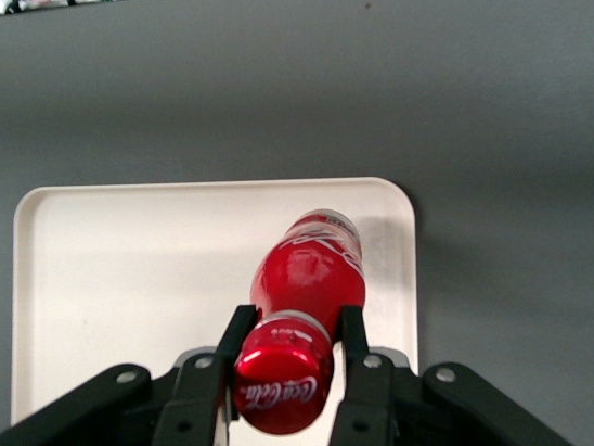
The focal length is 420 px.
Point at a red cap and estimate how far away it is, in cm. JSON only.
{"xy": [284, 367], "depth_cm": 11.4}
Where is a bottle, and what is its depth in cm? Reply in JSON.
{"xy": [308, 277], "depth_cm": 15.7}
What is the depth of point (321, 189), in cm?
34.7
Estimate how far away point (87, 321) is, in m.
0.383
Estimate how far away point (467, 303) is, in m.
0.323
